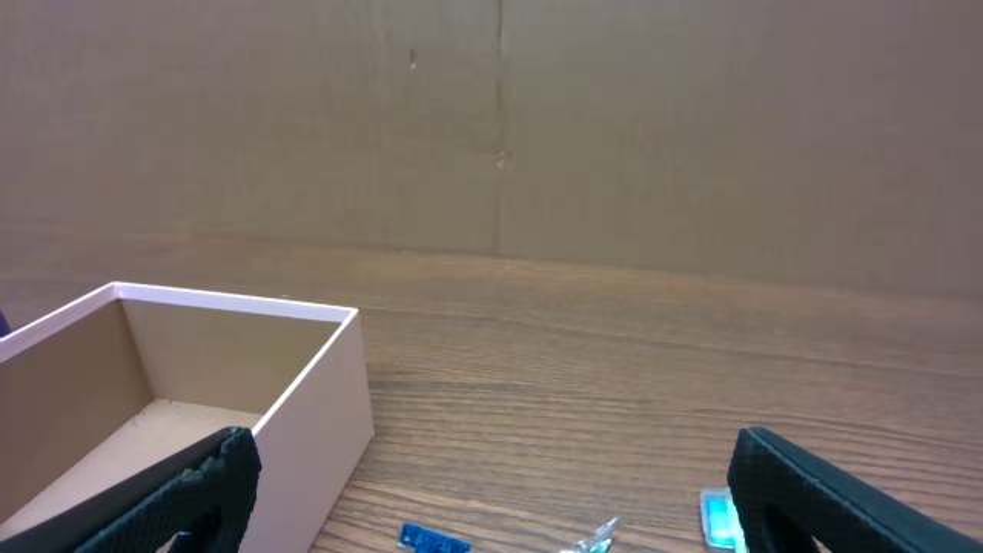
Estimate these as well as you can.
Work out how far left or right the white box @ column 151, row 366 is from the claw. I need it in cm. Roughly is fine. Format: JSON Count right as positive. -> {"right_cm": -26}
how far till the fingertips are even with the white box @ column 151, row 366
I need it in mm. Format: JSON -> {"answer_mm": 241}
